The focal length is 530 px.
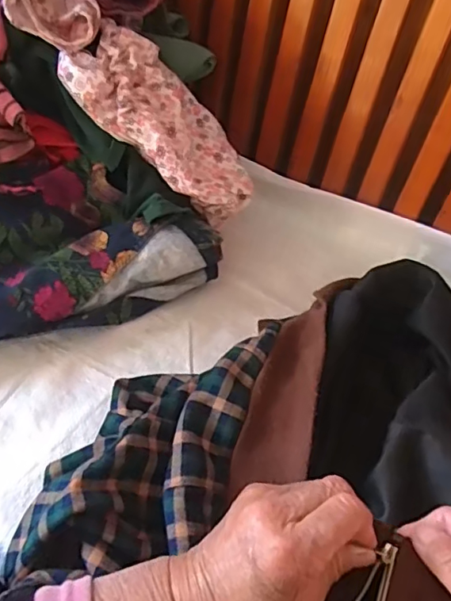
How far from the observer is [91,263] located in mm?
501

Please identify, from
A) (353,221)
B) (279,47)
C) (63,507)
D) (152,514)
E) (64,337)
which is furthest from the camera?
(353,221)

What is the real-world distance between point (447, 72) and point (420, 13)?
0.059m

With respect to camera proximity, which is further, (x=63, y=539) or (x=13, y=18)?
(x=13, y=18)

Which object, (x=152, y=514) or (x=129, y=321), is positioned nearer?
(x=152, y=514)

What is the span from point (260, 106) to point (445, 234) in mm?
255

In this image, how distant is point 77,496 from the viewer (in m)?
0.360

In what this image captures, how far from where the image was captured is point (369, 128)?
0.573 meters

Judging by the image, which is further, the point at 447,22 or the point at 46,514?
the point at 447,22

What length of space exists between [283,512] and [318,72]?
0.455 meters

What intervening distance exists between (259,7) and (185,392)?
1.350 ft

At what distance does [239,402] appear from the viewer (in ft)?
1.409

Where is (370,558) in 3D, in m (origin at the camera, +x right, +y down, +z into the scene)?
(0.083, 0.148, 0.310)

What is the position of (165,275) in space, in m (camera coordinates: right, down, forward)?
(-0.060, -0.025, 0.528)

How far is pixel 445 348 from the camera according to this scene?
0.505m

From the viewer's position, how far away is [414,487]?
40.4 centimetres

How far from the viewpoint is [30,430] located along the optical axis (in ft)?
1.491

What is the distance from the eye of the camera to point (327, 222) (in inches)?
25.28

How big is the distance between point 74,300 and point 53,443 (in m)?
0.130

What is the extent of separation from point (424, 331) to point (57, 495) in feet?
1.158

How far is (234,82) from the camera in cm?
62.1

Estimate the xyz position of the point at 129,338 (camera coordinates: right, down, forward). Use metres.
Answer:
(-0.094, 0.038, 0.520)

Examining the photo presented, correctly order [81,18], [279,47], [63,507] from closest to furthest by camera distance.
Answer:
[63,507] → [81,18] → [279,47]
